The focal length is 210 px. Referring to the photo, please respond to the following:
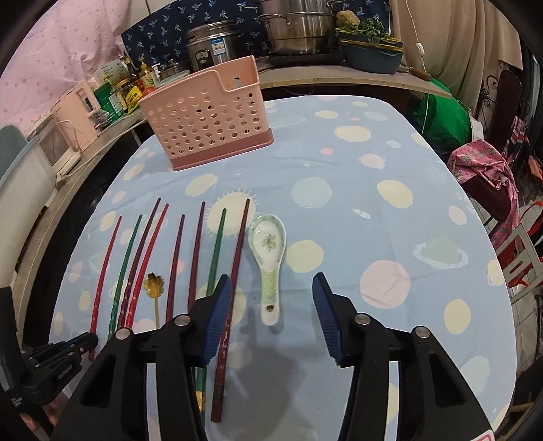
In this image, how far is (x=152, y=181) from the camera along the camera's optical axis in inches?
13.15

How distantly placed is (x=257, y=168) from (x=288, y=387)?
0.26m

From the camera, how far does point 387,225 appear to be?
195 mm

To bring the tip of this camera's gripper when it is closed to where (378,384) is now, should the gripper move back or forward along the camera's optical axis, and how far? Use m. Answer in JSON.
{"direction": "back", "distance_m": 0.086}

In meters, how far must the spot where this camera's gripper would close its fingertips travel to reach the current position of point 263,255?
0.07

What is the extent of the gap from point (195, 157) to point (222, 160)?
0.154 feet

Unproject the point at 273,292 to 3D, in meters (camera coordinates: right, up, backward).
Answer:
(0.000, -0.048, -0.153)

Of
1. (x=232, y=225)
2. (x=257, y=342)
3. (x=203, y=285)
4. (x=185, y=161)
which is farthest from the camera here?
(x=185, y=161)

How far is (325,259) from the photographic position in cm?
18.9

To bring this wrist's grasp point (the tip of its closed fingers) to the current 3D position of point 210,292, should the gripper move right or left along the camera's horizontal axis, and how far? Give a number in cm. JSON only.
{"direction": "left", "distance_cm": 6.1}

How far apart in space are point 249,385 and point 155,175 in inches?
14.56

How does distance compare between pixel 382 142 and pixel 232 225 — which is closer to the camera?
pixel 232 225

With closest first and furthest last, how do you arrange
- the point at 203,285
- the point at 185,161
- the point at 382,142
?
the point at 203,285
the point at 382,142
the point at 185,161

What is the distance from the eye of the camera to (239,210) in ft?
0.81

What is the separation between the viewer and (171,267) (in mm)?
217

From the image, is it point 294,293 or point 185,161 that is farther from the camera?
point 185,161

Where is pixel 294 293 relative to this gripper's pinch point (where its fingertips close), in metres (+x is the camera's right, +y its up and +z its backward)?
(0.017, -0.020, -0.047)

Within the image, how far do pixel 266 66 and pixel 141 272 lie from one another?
0.83 meters

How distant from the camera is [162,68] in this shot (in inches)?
33.18

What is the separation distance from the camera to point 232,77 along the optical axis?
0.887ft

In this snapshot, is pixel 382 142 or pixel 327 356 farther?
pixel 382 142

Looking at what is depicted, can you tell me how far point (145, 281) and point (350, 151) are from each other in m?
0.32

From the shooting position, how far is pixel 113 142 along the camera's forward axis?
1.386ft

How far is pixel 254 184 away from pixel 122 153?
0.60m

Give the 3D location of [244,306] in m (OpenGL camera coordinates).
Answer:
(-0.025, -0.070, -0.178)

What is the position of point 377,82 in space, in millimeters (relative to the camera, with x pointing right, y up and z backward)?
(303, 420, -443)

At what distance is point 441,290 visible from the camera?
0.14 meters
